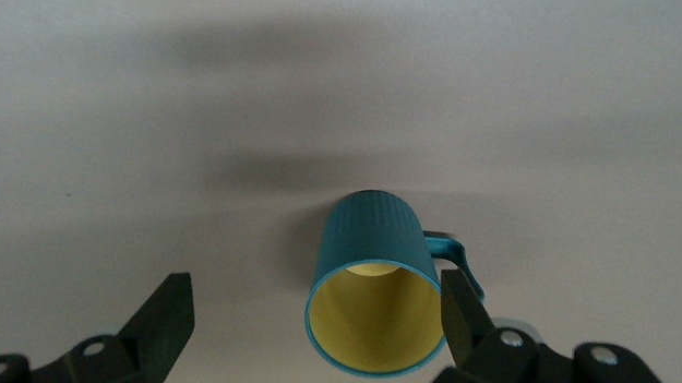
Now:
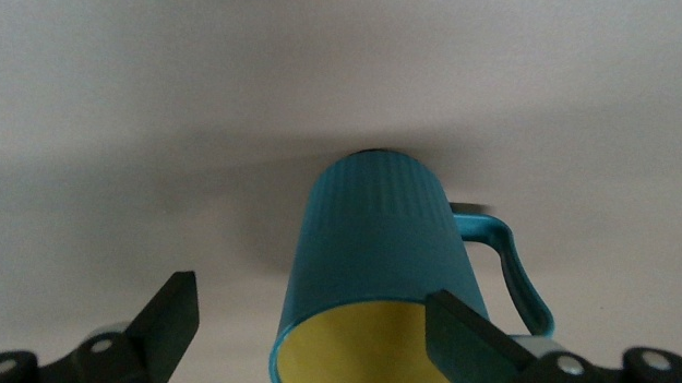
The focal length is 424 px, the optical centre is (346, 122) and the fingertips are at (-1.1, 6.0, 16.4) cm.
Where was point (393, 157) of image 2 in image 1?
[384, 195]
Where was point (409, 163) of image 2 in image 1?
[394, 199]
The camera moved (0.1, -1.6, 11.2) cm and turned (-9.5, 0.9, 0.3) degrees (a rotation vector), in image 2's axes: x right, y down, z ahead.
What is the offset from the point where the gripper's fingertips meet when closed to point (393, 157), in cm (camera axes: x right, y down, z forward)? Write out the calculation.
Same point in image 1: (384, 195)
Lens distortion: small
Without the rotation = (384, 195) rotated by (9.5, -0.9, -0.3) degrees = (377, 124)
Parallax in y = 124 − 157 = -33 px
Pixels from centre = 124 − 122 = 2 px
Depth = (focal length × move down − pixels from centre × move ahead) ÷ parallax = (424 × (-1.6) − 2 × 11.2) ÷ (-33) = (-678.4 − 22.4) ÷ (-33) = -700.8 ÷ (-33) = 21.2 cm
Right of the camera = (x − centre x) × depth ÷ focal length = (393 − 346) × 21.2 ÷ 424 = 2.4 cm
Down from the camera = (y − centre y) × depth ÷ focal length = (157 − 122) × 21.2 ÷ 424 = 1.8 cm
Offset = (right, down, depth) − fingertips = (2.4, 1.8, 21.2) − (-1.1, 6.0, 16.4) = (3.5, -4.2, 4.8) cm
Is that point where the fingertips would close? no
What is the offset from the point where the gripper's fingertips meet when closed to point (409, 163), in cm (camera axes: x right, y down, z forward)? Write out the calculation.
Same point in image 1: (394, 199)
Lens distortion: small
Without the rotation = (394, 199) rotated by (9.5, -0.9, -0.3) degrees = (387, 128)
Parallax in y = 128 − 163 = -35 px
Pixels from centre = 128 − 122 = 6 px
Depth = (focal length × move down − pixels from centre × move ahead) ÷ parallax = (424 × (-1.6) − 6 × 11.2) ÷ (-35) = (-678.4 − 67.2) ÷ (-35) = -745.6 ÷ (-35) = 21.3 cm
Right of the camera = (x − centre x) × depth ÷ focal length = (409 − 346) × 21.3 ÷ 424 = 3.2 cm
Down from the camera = (y − centre y) × depth ÷ focal length = (163 − 122) × 21.3 ÷ 424 = 2.1 cm
Offset = (right, down, depth) − fingertips = (3.2, 2.1, 21.3) − (-1.1, 6.0, 16.4) = (4.3, -3.9, 4.9) cm
Is that point where the fingertips would close? no
